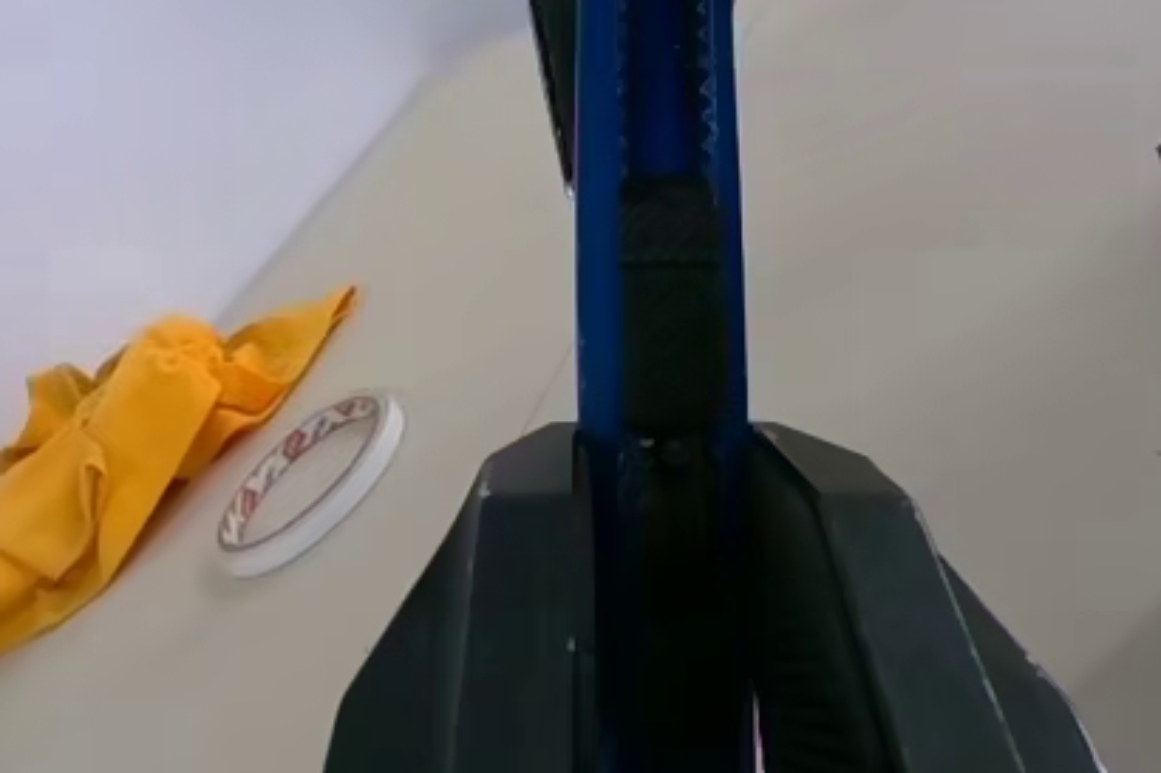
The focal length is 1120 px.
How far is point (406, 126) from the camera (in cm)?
85.6
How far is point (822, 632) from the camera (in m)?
0.067
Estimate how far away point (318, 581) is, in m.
0.384
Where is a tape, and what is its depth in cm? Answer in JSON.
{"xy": [250, 556], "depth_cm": 43.3}
